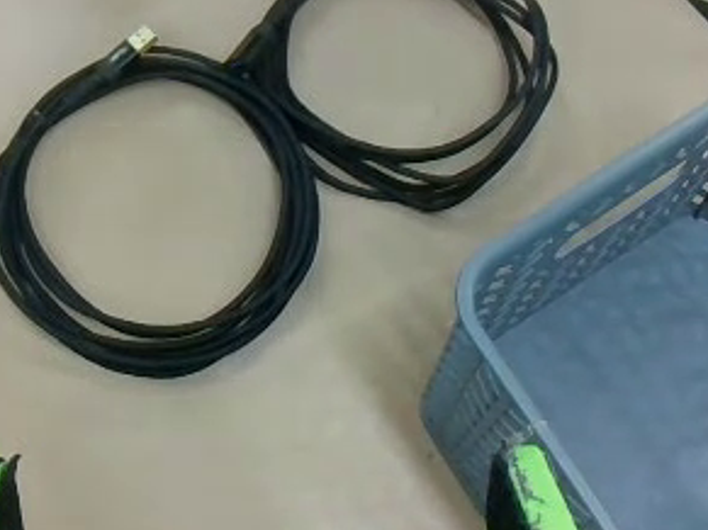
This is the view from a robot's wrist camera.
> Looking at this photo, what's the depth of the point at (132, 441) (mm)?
382 mm
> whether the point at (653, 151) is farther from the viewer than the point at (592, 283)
no
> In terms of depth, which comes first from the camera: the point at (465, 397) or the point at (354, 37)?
the point at (465, 397)
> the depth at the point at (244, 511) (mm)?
376 mm
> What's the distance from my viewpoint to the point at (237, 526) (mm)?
373 mm
